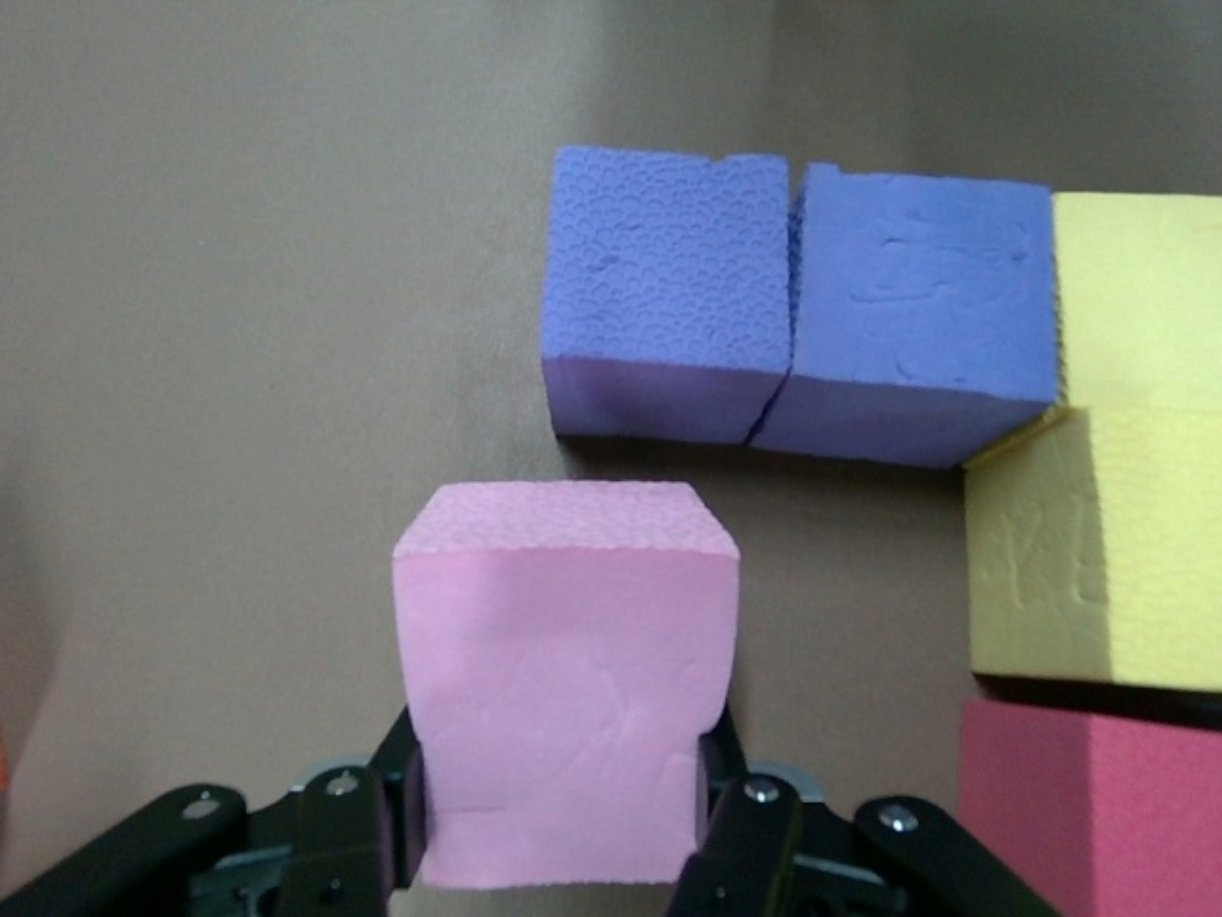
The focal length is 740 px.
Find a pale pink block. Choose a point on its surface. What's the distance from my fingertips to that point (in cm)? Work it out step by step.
Where the fingertips would meet: at (570, 746), depth ≈ 16.4 cm
Pale pink block: at (566, 606), depth ≈ 12.4 cm
Forward = object depth - fingertip depth = 12.4 - 16.4 = -4.0 cm
Right of the fingertips ≈ 0.2 cm
Down from the fingertips ≈ -3.9 cm
Total distance = √(forward² + right² + down²) = √((-4.0)² + 0.2² + (-3.9)²) = 5.6 cm
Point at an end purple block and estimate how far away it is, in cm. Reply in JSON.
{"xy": [663, 339], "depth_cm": 17.2}
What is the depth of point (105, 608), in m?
0.22
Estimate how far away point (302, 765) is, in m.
0.21
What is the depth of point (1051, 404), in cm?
17.1
